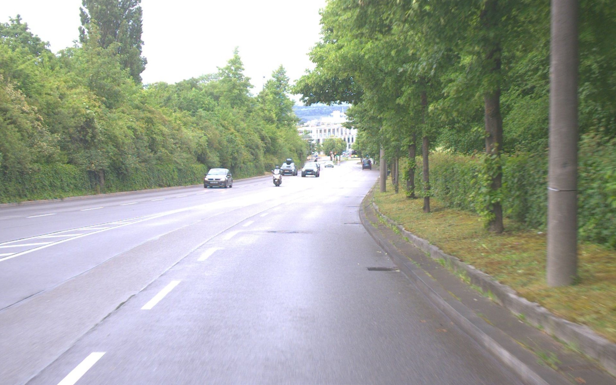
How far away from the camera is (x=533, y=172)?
18010 millimetres

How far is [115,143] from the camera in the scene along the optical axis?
5783cm

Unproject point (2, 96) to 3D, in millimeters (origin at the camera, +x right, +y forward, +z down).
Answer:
(-12377, 44801, -3847)

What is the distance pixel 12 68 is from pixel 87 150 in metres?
6.71

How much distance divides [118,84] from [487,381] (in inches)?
2339

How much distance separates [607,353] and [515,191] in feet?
34.8

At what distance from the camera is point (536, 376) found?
303 inches

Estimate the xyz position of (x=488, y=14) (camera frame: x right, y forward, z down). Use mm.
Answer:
(2866, 17559, -2806)

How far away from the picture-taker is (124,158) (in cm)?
5966

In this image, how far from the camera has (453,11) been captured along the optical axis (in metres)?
15.5

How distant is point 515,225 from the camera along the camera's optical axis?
19.0m

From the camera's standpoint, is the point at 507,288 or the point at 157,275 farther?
the point at 157,275

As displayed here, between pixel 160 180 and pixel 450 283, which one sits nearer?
pixel 450 283

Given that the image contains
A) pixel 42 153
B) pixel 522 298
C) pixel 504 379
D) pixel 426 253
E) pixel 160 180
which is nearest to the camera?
pixel 504 379

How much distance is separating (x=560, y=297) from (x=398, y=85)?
1691cm

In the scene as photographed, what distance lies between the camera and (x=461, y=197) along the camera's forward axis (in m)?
27.8

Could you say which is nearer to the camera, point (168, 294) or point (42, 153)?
point (168, 294)

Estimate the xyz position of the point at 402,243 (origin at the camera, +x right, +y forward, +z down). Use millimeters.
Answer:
(1782, 20943, 964)

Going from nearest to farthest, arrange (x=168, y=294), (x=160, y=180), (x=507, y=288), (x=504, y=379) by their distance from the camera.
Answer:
(x=504, y=379) < (x=507, y=288) < (x=168, y=294) < (x=160, y=180)

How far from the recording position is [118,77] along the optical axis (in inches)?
2664

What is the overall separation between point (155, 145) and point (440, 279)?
59.2 metres

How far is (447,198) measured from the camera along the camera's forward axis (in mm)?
30924

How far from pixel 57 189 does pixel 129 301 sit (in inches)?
1410
